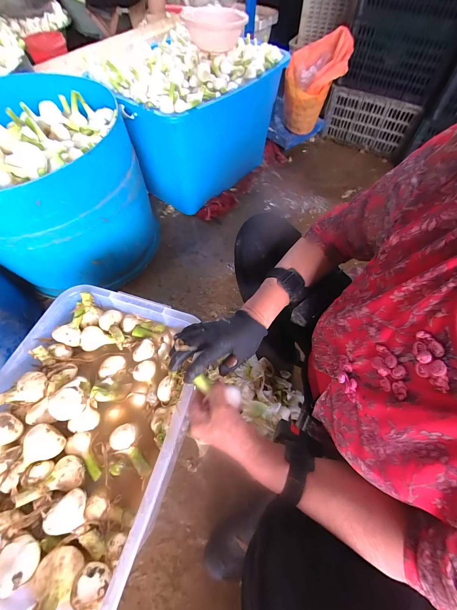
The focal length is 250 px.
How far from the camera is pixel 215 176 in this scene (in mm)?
1206

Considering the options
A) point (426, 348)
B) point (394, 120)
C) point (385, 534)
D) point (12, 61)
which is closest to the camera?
point (426, 348)

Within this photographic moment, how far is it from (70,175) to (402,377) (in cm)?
72.8

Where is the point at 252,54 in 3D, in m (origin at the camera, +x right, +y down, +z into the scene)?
(0.088, -0.929, 0.920)

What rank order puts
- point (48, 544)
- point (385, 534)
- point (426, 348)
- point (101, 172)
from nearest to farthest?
point (426, 348), point (385, 534), point (48, 544), point (101, 172)

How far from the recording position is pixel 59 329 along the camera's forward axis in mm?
541

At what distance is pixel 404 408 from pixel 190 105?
94.3cm

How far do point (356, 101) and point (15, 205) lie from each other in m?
1.529

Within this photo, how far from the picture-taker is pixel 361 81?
1.169 metres

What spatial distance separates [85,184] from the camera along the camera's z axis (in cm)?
62.0

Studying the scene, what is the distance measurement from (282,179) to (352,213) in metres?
1.095

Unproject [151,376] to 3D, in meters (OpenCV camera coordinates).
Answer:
(-0.161, 0.150, 0.521)

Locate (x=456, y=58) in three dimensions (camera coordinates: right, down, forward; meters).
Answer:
(0.868, -0.940, 0.946)

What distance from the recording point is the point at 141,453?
448 millimetres

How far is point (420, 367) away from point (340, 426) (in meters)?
0.125

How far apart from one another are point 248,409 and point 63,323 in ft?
1.592

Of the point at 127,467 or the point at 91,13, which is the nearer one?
the point at 127,467

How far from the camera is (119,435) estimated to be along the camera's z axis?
0.458 metres

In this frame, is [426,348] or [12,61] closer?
[426,348]

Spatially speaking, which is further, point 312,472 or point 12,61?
point 12,61

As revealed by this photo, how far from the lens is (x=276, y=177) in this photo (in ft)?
4.253

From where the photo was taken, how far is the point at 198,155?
3.291 feet

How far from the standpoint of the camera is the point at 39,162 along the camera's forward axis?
60.1 cm
